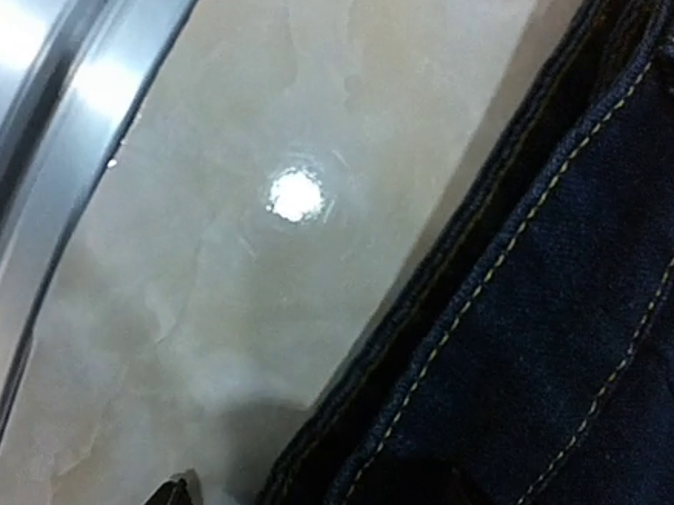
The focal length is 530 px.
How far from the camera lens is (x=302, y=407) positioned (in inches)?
4.00

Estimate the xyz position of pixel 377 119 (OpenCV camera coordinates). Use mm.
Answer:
(8, -25, 97)

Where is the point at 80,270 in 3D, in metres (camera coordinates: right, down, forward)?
(-0.044, 0.003, 0.083)

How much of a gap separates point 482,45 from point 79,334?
98 mm

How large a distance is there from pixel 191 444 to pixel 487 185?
0.258 ft

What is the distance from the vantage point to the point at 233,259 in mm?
92

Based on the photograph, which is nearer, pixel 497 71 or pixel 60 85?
pixel 60 85

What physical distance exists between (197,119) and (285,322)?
4.0 centimetres

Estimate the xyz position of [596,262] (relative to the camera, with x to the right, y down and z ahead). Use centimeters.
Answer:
(5.0, 0.2, 9.4)

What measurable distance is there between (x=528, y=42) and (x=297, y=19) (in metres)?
0.05

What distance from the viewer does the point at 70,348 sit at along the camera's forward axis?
0.08m

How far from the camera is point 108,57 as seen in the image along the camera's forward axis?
0.08 m

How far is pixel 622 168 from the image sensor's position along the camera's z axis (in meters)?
0.09

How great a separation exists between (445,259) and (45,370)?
0.259 ft

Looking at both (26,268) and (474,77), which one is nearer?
(26,268)

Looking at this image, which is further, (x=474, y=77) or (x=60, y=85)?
(x=474, y=77)

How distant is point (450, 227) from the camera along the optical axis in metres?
0.10

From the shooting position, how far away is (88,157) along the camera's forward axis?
80mm

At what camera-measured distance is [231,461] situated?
0.323 feet

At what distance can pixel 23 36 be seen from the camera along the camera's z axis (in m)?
0.07

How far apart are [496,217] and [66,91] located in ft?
0.28
